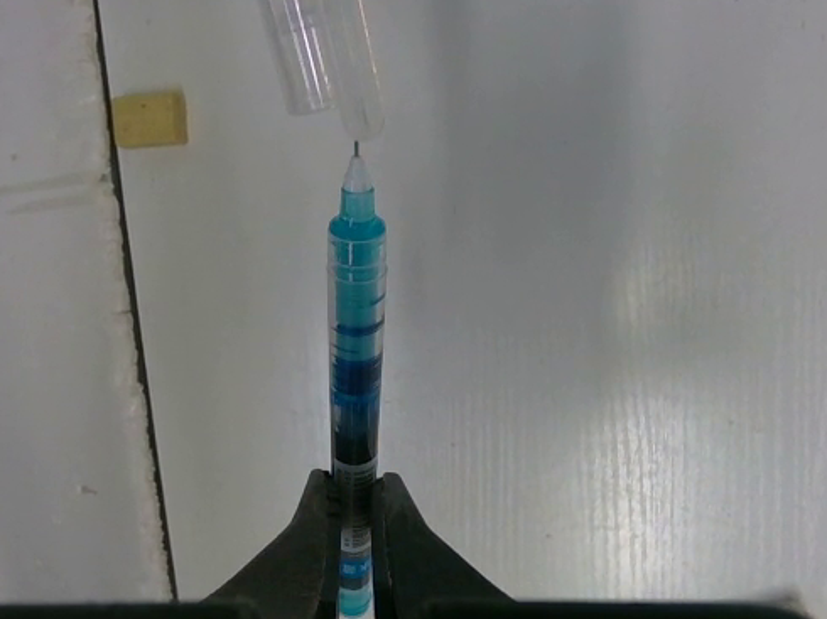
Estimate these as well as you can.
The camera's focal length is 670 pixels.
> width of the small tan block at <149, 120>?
2.3 centimeters.
